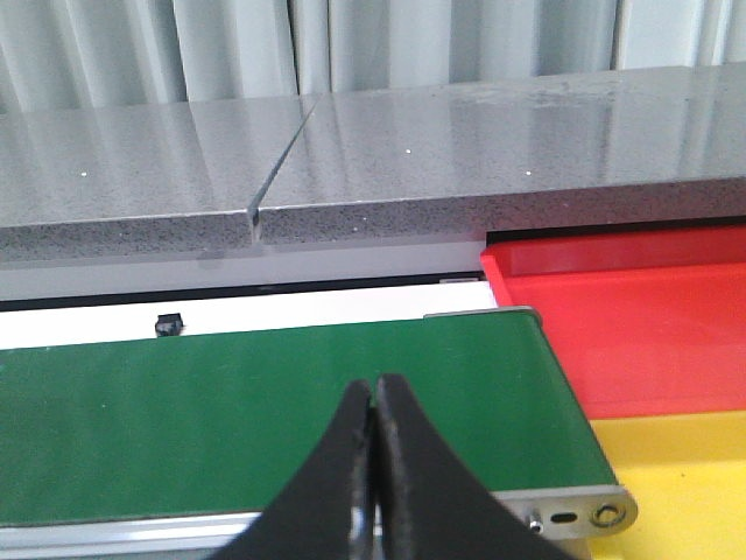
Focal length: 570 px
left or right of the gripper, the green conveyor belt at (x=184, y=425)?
Left
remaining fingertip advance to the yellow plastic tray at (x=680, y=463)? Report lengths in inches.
About 7.3 in
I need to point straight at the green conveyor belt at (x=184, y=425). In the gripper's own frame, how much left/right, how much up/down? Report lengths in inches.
Left: 4.2 in and down: 4.8 in
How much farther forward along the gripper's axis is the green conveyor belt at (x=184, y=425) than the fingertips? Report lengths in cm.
About 16.8 cm
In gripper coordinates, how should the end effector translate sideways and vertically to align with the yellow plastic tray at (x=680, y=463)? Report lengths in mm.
Right: 180 mm and down: 160 mm
